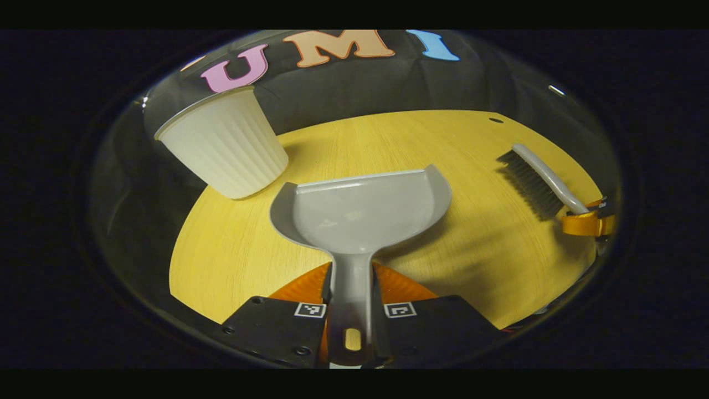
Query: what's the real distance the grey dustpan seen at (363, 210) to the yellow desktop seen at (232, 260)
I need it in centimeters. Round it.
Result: The distance is about 19 cm.
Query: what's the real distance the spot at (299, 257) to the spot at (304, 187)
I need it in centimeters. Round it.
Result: The distance is about 10 cm.
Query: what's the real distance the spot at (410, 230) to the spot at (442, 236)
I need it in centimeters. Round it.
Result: The distance is about 4 cm.
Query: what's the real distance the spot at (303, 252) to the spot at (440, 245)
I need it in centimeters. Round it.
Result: The distance is about 14 cm.
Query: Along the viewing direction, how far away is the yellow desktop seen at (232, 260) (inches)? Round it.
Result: 7 in or so.
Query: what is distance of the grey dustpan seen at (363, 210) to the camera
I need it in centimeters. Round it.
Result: Looks like 19 cm.
